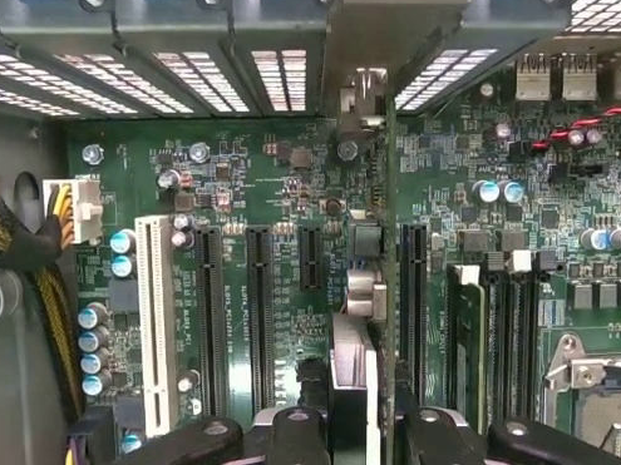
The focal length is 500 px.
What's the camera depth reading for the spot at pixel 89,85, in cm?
approximately 13.2 centimeters
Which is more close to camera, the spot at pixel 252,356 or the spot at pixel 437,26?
the spot at pixel 437,26
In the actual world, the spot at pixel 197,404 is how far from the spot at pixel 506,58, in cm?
approximately 17.1 centimeters
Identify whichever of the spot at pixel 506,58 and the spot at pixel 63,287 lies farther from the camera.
the spot at pixel 63,287
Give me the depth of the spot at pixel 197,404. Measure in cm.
approximately 20.4 centimeters
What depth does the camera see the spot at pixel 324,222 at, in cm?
approximately 19.9 centimeters
